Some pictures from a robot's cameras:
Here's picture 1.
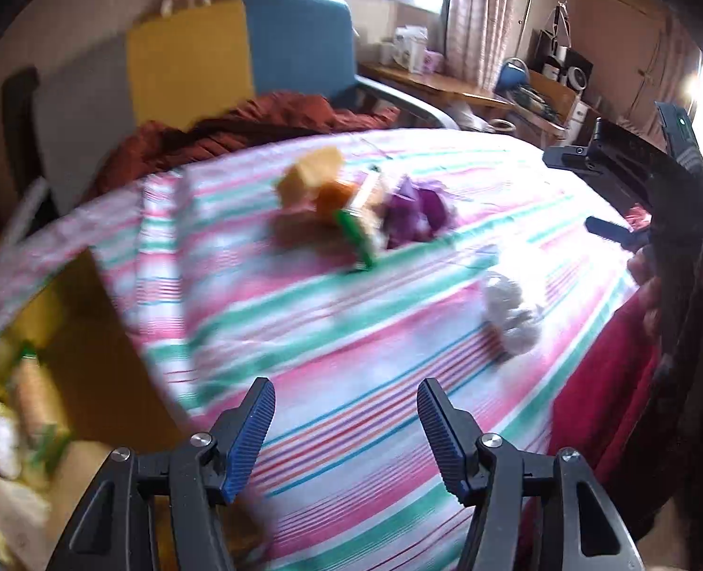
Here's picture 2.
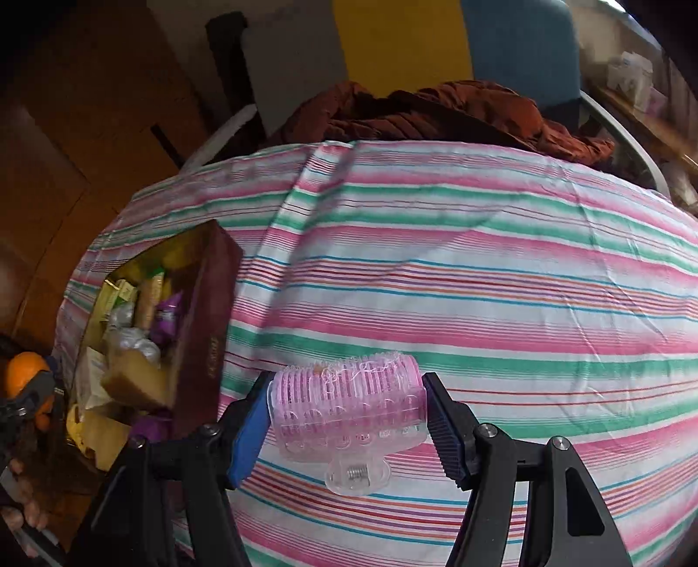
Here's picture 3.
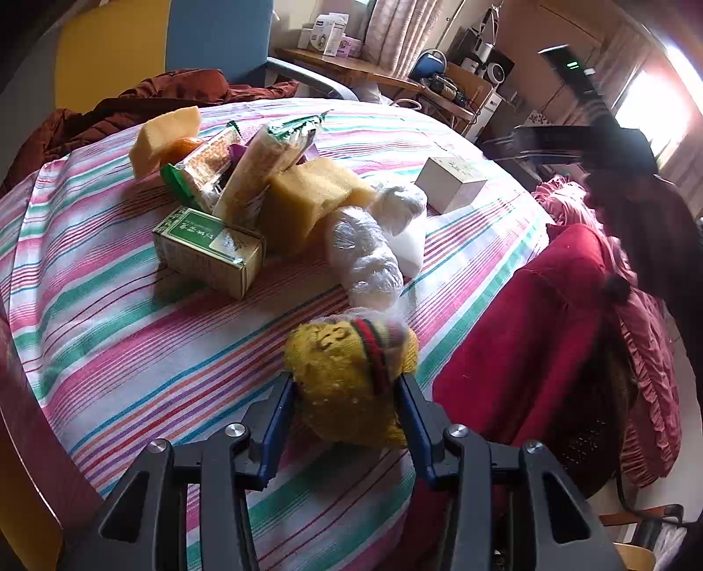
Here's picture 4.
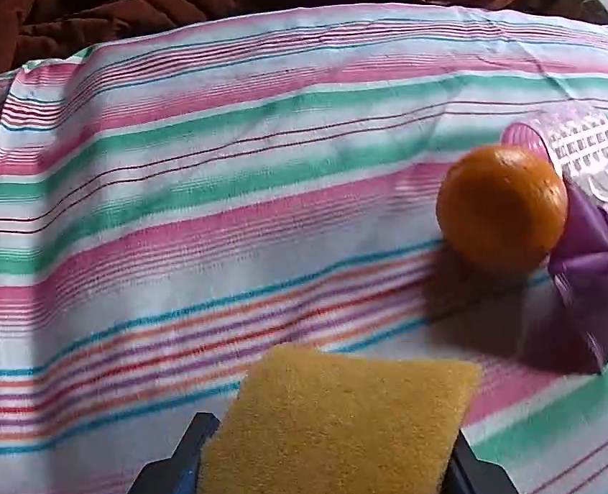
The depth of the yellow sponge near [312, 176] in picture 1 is 263 millimetres.
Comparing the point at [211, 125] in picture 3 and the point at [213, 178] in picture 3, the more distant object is the point at [211, 125] in picture 3.
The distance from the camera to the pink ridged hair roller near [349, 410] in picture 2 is 101 millimetres.
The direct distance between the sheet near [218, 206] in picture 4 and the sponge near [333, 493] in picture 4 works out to 125 millimetres.
